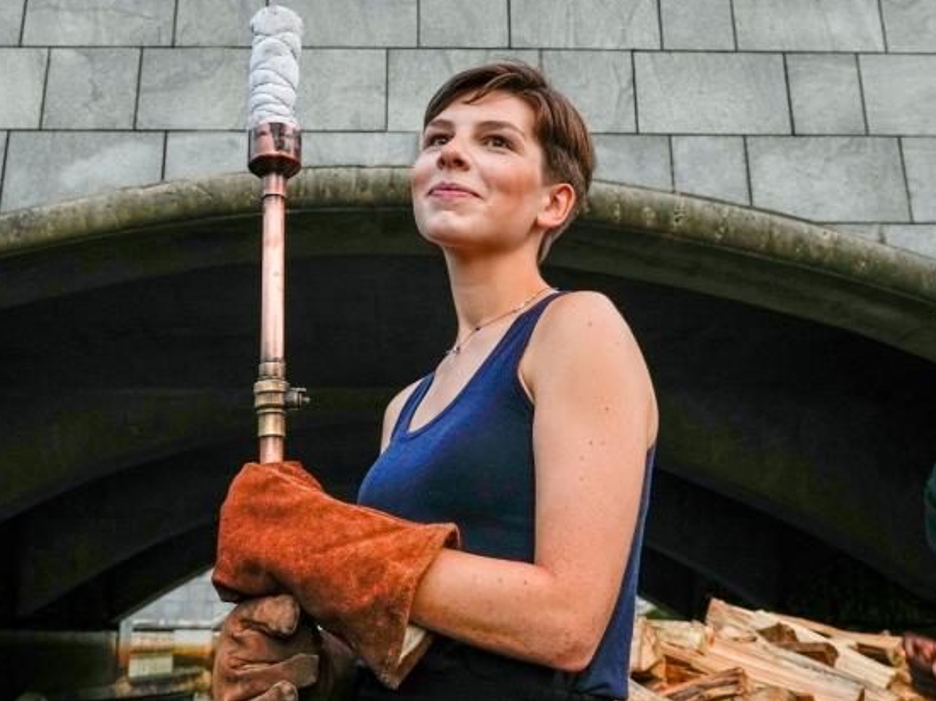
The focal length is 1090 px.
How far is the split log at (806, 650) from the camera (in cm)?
510.2
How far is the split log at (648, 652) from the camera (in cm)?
452.3
